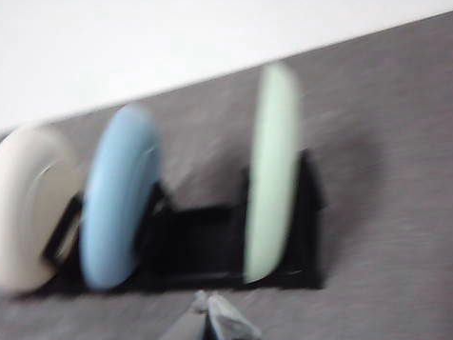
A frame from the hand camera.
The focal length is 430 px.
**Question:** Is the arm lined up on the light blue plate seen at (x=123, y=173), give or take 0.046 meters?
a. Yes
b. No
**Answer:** b

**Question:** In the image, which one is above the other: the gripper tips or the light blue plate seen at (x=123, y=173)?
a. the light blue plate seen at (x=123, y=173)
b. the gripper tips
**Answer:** a

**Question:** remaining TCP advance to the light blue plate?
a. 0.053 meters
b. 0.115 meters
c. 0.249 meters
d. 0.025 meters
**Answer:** c

